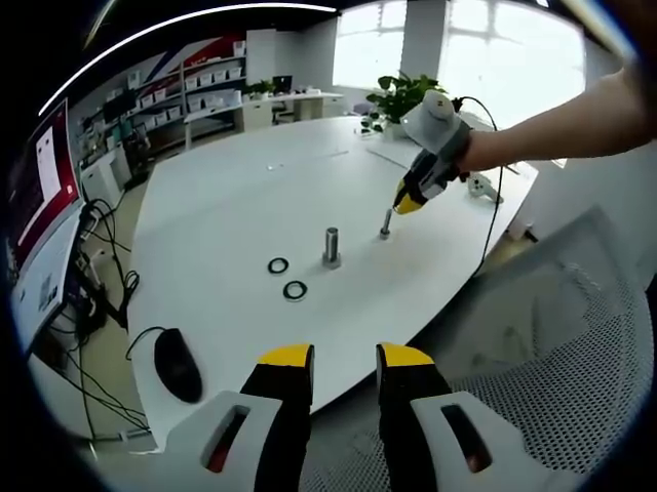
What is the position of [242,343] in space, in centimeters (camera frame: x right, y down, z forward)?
(-13.1, 12.5, 24.9)

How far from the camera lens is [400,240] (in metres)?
0.41

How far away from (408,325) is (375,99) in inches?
39.19

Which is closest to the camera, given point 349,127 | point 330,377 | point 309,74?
point 330,377

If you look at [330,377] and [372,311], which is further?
[372,311]

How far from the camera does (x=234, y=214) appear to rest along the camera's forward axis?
0.44 metres

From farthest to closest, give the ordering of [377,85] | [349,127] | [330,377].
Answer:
1. [377,85]
2. [349,127]
3. [330,377]

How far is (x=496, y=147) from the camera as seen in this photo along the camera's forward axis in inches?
8.22

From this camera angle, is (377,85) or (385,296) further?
(377,85)

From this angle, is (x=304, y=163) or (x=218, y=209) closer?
(x=218, y=209)

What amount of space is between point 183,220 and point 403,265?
0.50 meters

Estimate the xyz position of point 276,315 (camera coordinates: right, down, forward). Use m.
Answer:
(-0.090, 0.091, 0.285)

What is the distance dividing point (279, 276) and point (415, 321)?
0.713 feet

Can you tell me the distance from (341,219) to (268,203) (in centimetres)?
17.6

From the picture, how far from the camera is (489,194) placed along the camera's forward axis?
558mm

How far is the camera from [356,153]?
2.403 feet

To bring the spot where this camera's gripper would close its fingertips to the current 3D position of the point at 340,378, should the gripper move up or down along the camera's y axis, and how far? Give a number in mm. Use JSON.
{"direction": "down", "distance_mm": 105}

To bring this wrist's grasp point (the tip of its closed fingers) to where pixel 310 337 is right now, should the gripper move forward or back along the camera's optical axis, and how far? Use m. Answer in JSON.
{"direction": "forward", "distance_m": 0.142}

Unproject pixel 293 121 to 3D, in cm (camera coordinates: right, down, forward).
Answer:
(-94.6, -253.3, 367.8)

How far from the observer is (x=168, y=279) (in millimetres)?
304

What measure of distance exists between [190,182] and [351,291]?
0.62m

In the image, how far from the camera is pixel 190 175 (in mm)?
598

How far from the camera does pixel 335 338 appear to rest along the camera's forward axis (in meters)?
0.27

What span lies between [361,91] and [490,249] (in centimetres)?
371.1

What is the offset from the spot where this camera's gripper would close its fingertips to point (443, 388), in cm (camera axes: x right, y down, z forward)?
(4.1, 0.2, -6.1)

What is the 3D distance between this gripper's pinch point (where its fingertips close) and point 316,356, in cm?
15.2

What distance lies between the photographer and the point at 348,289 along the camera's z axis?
323mm
